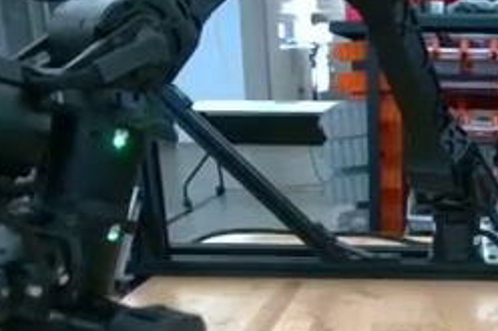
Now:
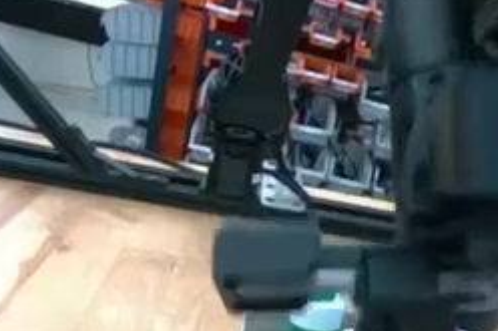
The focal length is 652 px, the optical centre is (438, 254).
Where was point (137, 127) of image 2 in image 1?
[360, 209]
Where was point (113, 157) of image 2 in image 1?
[351, 243]
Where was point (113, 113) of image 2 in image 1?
[339, 201]
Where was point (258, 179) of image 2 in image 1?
[478, 240]
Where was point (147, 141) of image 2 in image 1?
[370, 220]
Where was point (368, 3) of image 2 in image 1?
out of view
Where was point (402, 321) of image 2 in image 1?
moved
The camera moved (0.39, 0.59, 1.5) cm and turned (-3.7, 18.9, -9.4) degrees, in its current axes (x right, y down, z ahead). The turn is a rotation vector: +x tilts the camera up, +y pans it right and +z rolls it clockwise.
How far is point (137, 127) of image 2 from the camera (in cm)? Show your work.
Same point in image 1: (360, 209)
Lens distortion: small
Without the rotation = (360, 209) rotated by (3.7, -18.9, 9.4) degrees = (137, 127)
Shift in x = 137 - 137 = 0 px, too small to triangulate
Depth ≈ 240.2 cm
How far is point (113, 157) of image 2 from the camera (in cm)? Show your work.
Same point in image 1: (351, 243)
Lens distortion: small
Without the rotation = (351, 243) rotated by (3.7, -18.9, 9.4) degrees = (120, 162)
Shift in x = 120 - 113 = 7 px, too small to triangulate
Depth ≈ 70.9 cm
